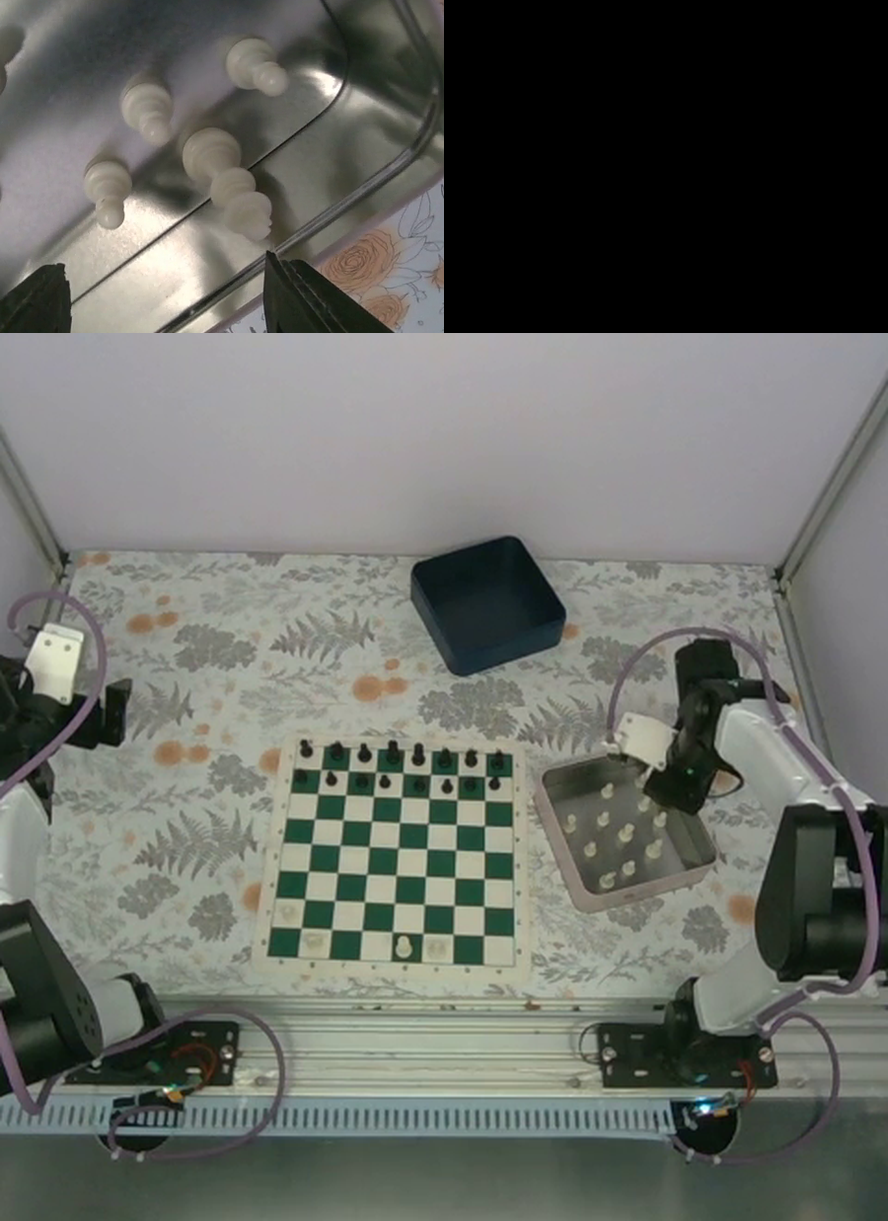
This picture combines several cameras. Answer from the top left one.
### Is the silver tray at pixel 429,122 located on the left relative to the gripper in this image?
no

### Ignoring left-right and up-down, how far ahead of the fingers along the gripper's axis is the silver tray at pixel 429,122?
about 0.025 m

